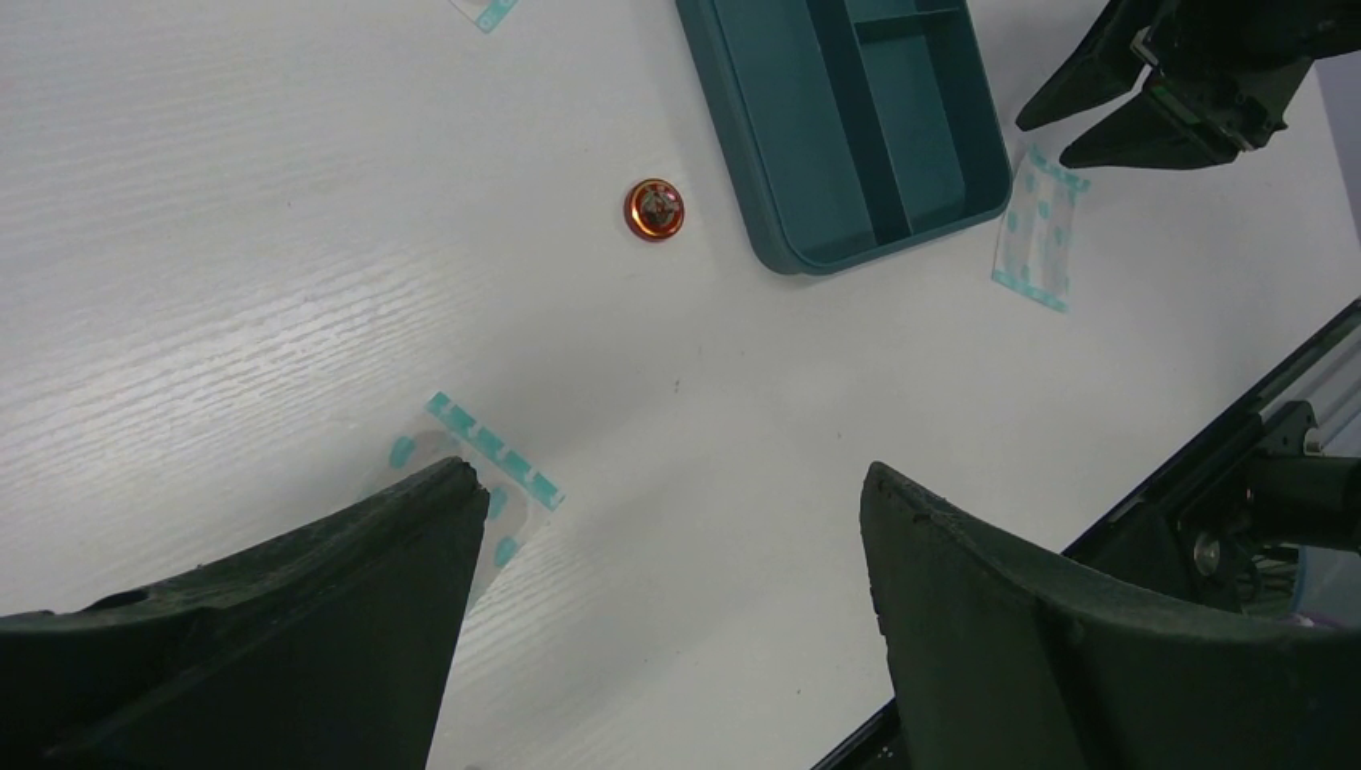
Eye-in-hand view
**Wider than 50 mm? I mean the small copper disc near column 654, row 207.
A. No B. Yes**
A.

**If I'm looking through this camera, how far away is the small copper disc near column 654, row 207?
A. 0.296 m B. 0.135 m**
A.

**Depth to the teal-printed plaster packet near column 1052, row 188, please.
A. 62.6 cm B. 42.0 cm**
B.

